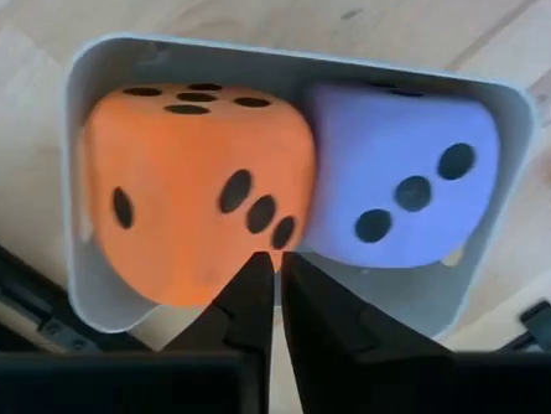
Q1. How much jaw opening does the purple die seen at (406, 143) require in mm?
A1. 79 mm

Q2. For this image, determine the depth of the purple die seen at (406, 143). In mm, please.
A2. 162 mm

